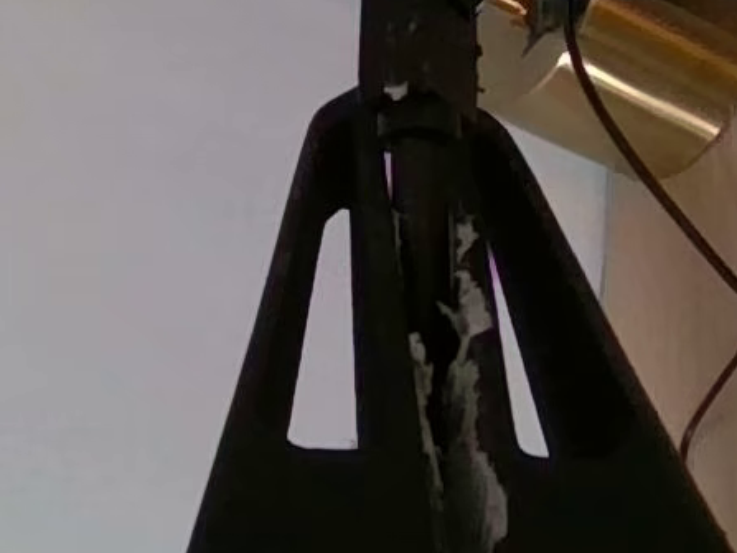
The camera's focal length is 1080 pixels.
Q1. From the camera's point of view, which is nearer: the point at [591, 212] or the point at [86, 230]? Reply in plain English.
A1. Between the point at [591, 212] and the point at [86, 230], the one that comes first in depth is the point at [86, 230].

Q2. what depth is the point at [727, 502] at
Report lengths in metres. Reply in plain English.
A2. The range from the camera to the point at [727, 502] is 0.48 m.

Q3. How far is it from the point at [45, 217] over to the point at [727, 502], in metres? Reply in plain English.
A3. The actual distance between the point at [45, 217] and the point at [727, 502] is close to 0.33 m.

Q4. What distance is the point at [136, 283] from the camera at, in metres? Reply in plain English.
A4. The distance between the lens and the point at [136, 283] is 0.51 m.

Q5. The point at [119, 439] — depth, in metres? Reply in plain English.
A5. From the viewpoint of this photo, the point at [119, 439] is 0.48 m away.

Q6. Along the viewing direction, how far away is the point at [45, 217], in metres? Reply in plain English.
A6. The estimated depth of the point at [45, 217] from the camera is 0.49 m.

Q7. Check: the point at [713, 83] nearer than 1.3 m to camera? True or false?
A7. true

